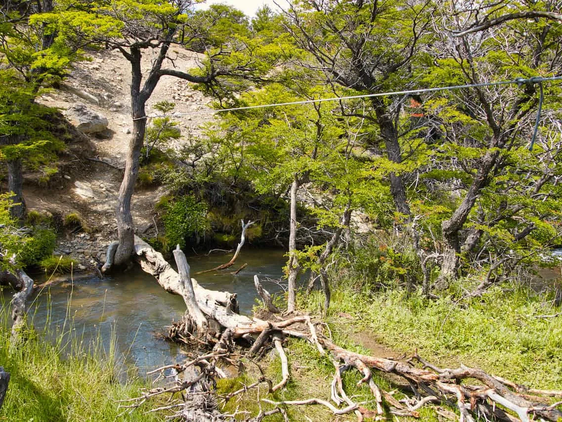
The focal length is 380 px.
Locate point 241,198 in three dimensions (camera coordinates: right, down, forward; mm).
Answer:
(-1186, -389, 11539)

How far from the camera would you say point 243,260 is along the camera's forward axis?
1030cm

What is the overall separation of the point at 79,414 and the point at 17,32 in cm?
899

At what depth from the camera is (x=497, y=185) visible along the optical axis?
21.7 ft

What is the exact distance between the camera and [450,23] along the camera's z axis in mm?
5124

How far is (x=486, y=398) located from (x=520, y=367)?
51.6 inches

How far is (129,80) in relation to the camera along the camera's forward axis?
1842 centimetres

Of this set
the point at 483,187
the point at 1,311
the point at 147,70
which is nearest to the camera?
the point at 1,311

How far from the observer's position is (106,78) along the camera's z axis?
17546 mm

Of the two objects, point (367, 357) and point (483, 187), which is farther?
point (483, 187)

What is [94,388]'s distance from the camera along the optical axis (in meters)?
3.37

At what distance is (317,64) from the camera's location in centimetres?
787

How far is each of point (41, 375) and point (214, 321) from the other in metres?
2.46

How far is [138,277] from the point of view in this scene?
8.67 meters

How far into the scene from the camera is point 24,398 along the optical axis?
2986 mm

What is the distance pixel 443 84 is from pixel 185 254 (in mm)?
7483

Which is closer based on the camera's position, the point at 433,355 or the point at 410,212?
the point at 433,355

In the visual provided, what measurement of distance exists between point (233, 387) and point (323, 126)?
14.0ft

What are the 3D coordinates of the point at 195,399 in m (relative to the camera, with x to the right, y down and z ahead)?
(-0.76, 1.69, 3.41)

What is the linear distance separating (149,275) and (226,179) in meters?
3.89

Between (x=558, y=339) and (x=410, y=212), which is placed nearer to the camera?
(x=558, y=339)

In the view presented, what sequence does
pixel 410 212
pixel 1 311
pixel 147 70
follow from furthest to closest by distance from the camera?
pixel 147 70
pixel 410 212
pixel 1 311

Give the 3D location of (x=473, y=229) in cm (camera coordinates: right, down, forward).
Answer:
(338, 32, 677)
